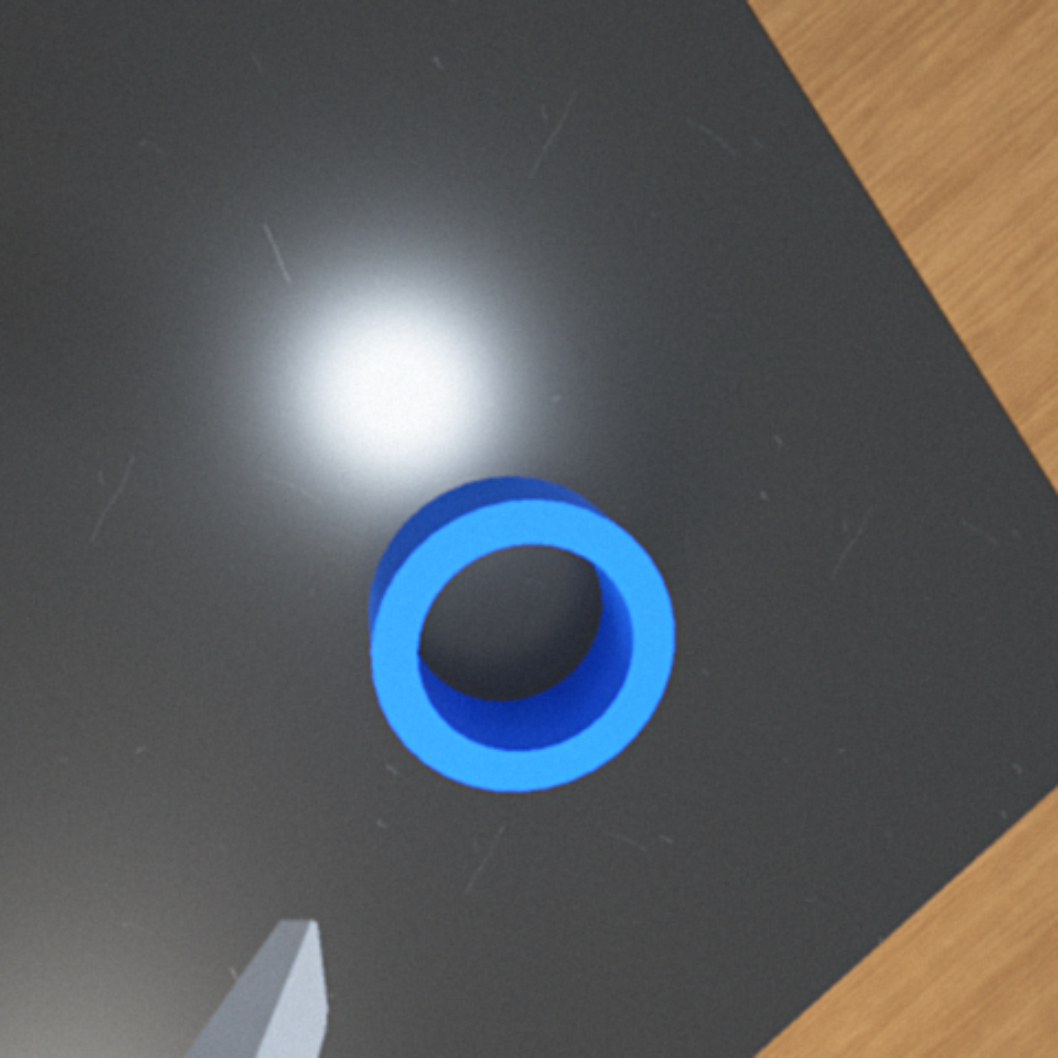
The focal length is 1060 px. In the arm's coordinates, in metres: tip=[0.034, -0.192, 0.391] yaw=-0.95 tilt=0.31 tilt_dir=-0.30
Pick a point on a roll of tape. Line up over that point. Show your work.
Roll of tape: pixel (545, 719)
Spot straight below the gripper: (438, 467)
Gap right in the image ≈ 0.037 m
Gap up in the image ≈ -0.093 m
Image right, in the arm's axes = (cos(yaw), sin(yaw)) = (cos(-0.95), sin(-0.95)) = (0.582, -0.813)
Image up, in the arm's axes = (-sin(yaw), cos(yaw)) = (0.813, 0.582)
Move = gap right × image right + gap up × image up = 0.037 × (0.582, -0.813) + (-0.093) × (0.813, 0.582) = (-0.054, -0.084) m
Goal = tip + move = (0.034, -0.192) + (-0.054, -0.084) = (-0.020, -0.276) m
Length of the move = √((-0.054)² + (-0.084)²) = 0.100 m
Lined up to begin with (within 0.02 m)? 0.100 ≥ 0.02, so no
